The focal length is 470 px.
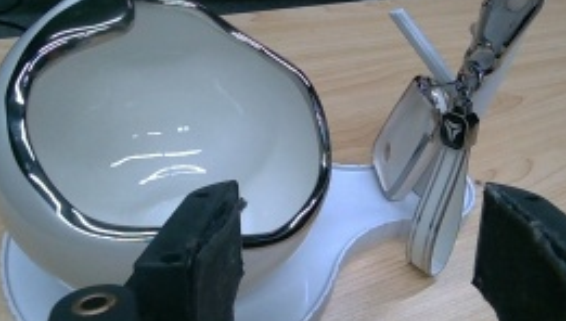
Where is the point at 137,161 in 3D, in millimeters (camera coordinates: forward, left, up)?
(239, 72, -1)

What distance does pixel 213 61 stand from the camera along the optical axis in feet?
0.776

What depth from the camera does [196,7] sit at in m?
0.216

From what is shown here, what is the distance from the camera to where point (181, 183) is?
24.7 cm

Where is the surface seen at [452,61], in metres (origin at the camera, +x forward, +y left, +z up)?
(0.407, -0.148, 0.086)

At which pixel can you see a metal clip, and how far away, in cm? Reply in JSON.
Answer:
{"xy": [460, 129], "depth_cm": 21.5}

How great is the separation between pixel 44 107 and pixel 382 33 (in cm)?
32.4

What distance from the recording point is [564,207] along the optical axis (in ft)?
0.969

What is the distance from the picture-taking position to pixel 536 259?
0.251ft

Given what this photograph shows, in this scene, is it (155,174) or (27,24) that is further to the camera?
(27,24)

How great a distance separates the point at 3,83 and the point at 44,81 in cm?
1.2

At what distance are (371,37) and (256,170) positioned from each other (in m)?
0.225

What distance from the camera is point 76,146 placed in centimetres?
21.9

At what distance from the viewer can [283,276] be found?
23.2cm

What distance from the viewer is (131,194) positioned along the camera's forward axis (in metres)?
0.238

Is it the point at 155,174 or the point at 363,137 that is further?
the point at 363,137

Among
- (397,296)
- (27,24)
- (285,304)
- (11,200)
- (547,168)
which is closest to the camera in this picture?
(11,200)
